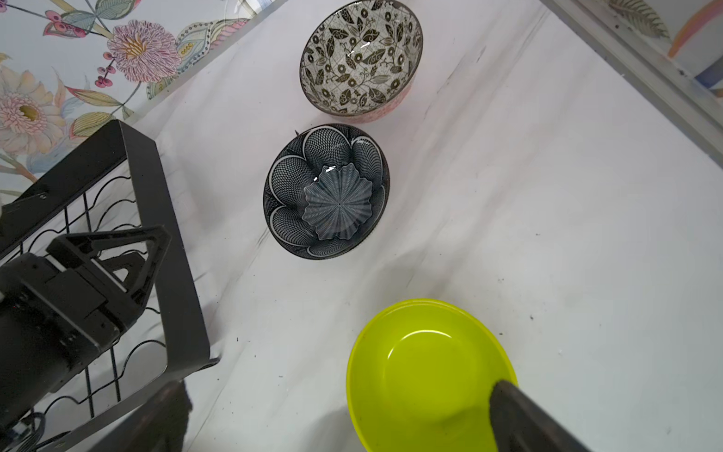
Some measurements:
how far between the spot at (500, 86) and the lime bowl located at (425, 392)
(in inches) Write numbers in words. Ten inches.
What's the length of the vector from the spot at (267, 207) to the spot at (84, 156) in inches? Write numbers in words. Eleven inches.
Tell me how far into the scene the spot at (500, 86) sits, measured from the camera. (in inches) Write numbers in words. Twelve inches.
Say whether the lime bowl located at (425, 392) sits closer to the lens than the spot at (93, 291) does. No.
